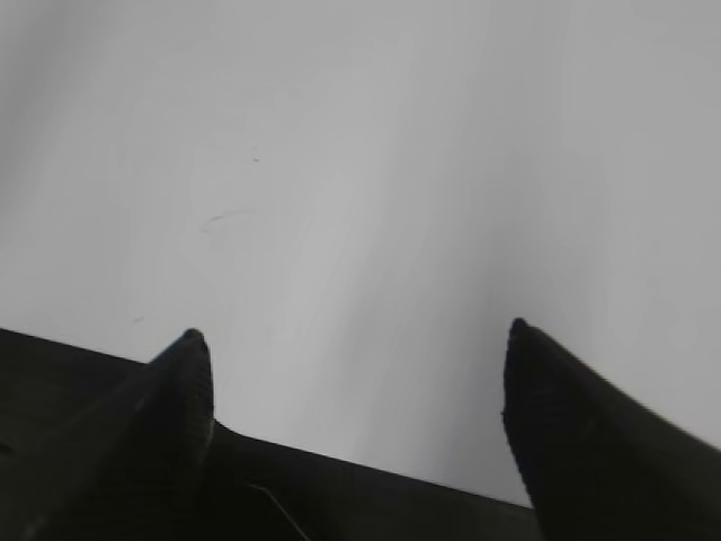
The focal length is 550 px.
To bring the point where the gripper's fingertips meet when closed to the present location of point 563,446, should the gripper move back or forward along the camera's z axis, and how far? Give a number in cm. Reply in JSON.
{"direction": "back", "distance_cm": 2.9}

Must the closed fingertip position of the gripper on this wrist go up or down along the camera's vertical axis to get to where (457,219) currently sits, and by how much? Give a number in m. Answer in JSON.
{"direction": "up", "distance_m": 0.045}

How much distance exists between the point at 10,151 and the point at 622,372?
408 millimetres

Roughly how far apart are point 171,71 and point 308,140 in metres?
0.110

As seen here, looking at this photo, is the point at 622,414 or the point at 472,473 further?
the point at 472,473

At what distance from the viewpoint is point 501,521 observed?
0.296 metres

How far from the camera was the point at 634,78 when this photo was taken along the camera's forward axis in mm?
381

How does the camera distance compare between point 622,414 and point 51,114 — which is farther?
point 51,114

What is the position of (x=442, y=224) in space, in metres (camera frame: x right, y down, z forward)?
(0.050, -0.016, 0.349)

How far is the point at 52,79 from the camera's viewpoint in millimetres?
385

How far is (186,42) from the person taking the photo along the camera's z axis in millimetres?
393

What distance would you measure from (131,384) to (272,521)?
23.5 cm

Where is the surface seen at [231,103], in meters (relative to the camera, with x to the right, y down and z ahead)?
(-0.090, -0.100, 0.378)

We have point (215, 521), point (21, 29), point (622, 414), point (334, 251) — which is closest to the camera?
point (622, 414)

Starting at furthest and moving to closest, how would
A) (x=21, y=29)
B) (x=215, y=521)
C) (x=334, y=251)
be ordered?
(x=21, y=29) > (x=334, y=251) > (x=215, y=521)

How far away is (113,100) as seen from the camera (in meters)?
0.379

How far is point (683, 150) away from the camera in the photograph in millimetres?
364

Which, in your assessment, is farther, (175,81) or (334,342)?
(175,81)

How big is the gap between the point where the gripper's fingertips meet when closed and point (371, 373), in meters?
0.205

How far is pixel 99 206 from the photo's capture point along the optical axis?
0.355 m

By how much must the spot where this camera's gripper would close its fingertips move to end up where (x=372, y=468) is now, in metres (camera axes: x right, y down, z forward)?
(0.006, 0.095, 0.184)

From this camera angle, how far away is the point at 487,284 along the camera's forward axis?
1.106 feet

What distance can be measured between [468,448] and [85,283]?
0.808ft

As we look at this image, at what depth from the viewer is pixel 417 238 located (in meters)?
0.347

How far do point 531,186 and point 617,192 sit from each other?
0.179ft

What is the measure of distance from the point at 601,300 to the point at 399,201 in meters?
0.136

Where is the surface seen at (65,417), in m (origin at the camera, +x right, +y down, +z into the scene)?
(-0.167, 0.094, 0.313)
